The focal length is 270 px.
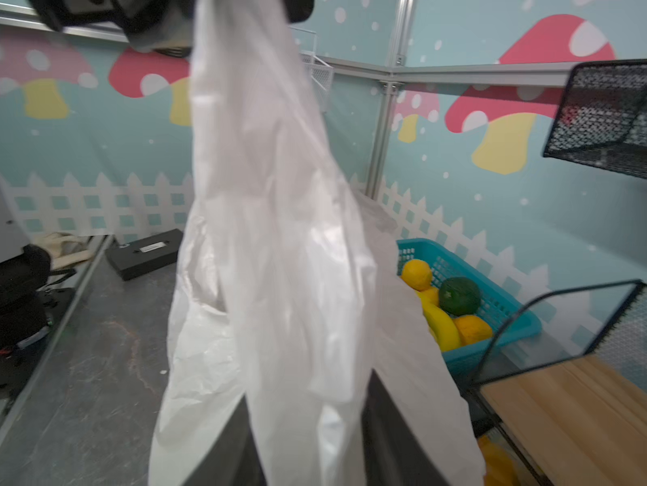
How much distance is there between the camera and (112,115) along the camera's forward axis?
0.570m

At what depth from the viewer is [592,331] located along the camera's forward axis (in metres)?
0.418

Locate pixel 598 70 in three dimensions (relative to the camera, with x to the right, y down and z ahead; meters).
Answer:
(0.253, -0.149, 0.250)

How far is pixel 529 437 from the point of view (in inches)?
8.27

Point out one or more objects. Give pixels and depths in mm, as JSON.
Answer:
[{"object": "teal basket", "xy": [494, 303], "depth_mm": 476}, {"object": "banana", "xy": [441, 324], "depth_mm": 452}]

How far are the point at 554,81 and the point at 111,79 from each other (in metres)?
0.799

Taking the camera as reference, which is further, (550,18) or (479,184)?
(479,184)

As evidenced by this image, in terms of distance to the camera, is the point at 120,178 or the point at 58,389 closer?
the point at 58,389

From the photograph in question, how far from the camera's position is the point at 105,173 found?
0.612 meters

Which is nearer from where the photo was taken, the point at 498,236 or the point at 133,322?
the point at 133,322

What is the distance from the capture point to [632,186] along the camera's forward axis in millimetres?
366

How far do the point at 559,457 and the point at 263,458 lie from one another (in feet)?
0.804

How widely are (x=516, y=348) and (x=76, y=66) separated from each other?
988 millimetres

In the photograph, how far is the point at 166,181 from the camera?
2.189ft

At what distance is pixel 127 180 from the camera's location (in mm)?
637

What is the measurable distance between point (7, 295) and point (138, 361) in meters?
0.173

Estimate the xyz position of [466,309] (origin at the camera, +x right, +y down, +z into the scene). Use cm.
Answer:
(24.5, 10.6, 47.5)

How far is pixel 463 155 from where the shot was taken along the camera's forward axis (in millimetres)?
590
